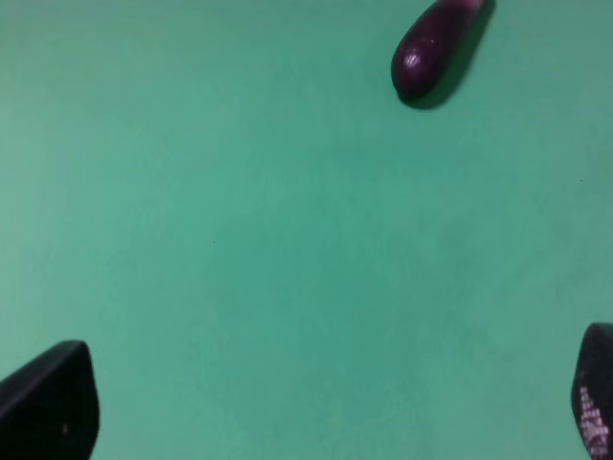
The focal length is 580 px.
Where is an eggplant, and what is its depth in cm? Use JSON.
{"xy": [431, 49], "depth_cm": 40.2}
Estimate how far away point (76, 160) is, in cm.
40.9
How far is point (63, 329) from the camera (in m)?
0.353
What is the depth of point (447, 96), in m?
0.429
